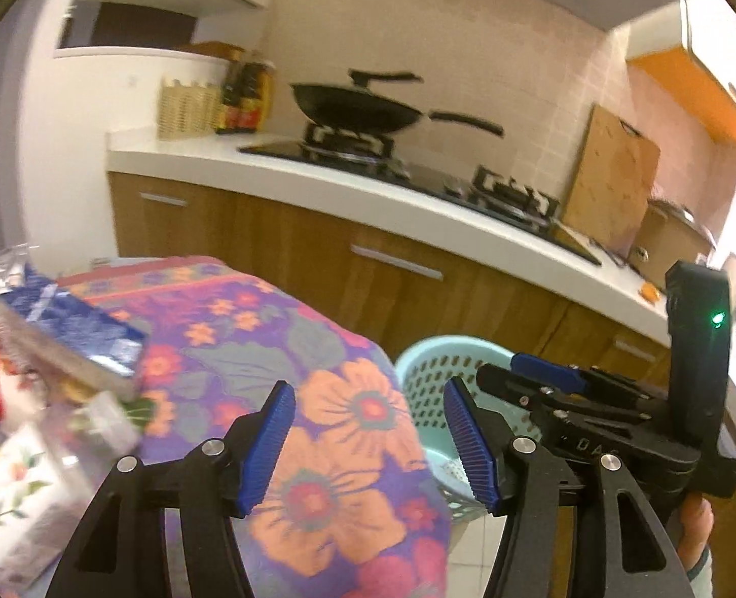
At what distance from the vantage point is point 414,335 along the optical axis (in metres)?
0.535

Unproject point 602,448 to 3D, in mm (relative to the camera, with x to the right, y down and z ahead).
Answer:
(98, 61, 91)

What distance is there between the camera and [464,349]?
1.491 ft

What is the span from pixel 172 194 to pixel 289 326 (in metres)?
0.422

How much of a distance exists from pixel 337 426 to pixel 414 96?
3.090ft

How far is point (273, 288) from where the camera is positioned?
0.351m

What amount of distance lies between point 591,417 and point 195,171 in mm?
599

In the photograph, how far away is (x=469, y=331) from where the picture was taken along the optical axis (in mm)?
506

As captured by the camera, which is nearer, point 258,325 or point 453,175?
point 258,325

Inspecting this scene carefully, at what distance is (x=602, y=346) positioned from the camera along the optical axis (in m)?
0.453

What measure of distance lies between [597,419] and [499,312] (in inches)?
15.17

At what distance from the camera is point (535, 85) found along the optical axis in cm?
69.0

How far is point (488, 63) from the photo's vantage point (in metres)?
0.697

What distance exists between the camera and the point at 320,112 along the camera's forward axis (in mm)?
582

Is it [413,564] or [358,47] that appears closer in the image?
[413,564]

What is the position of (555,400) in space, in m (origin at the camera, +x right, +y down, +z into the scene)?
(0.092, 0.049, 0.127)

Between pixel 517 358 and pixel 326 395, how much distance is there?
0.152 metres

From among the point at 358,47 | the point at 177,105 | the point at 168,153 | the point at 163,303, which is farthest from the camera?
the point at 358,47

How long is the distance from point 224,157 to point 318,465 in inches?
19.44

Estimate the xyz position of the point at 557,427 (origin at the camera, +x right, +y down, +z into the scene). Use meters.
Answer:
(0.081, 0.054, 0.107)

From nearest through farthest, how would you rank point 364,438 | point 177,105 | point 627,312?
1. point 364,438
2. point 627,312
3. point 177,105

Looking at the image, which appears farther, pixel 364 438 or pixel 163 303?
pixel 163 303

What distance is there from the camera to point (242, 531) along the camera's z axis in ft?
0.453
